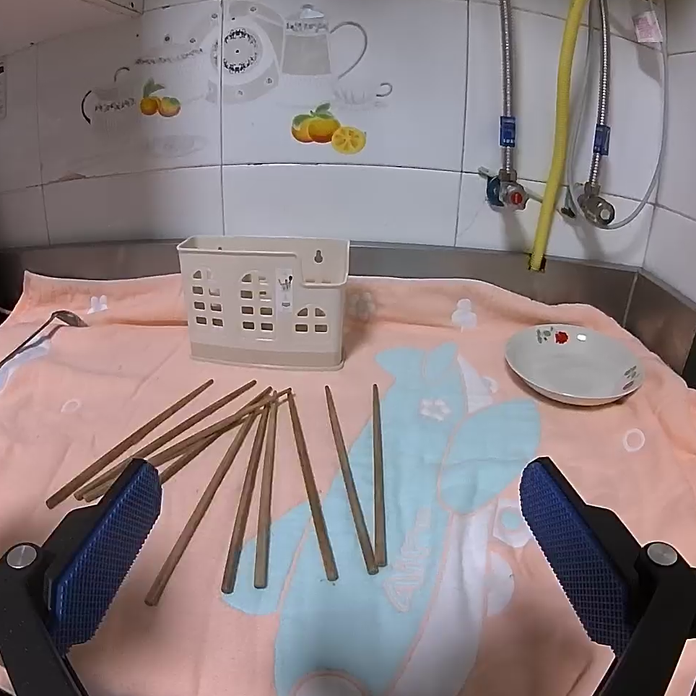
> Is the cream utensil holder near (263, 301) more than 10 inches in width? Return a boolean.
False
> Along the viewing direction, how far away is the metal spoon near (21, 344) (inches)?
20.0 inches from the camera.
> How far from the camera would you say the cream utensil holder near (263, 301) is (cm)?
About 48.9 centimetres.
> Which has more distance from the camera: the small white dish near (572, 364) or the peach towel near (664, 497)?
My answer is the small white dish.
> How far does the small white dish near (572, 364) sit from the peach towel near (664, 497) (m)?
I'd say 0.246 metres.
